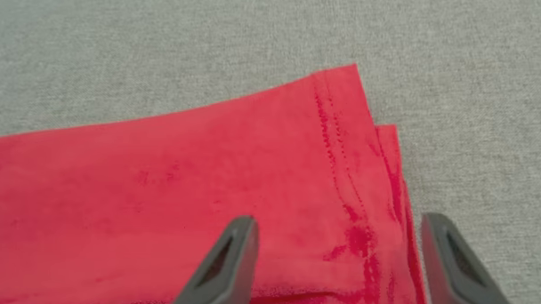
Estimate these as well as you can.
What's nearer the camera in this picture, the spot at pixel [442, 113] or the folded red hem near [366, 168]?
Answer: The folded red hem near [366, 168].
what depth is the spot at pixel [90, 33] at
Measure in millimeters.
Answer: 255 millimeters.
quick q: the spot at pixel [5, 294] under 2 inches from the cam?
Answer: No.
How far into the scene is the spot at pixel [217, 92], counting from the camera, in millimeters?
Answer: 205 millimeters.
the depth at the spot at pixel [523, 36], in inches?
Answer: 8.0 inches.
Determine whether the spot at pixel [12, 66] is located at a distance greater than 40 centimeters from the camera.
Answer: No.
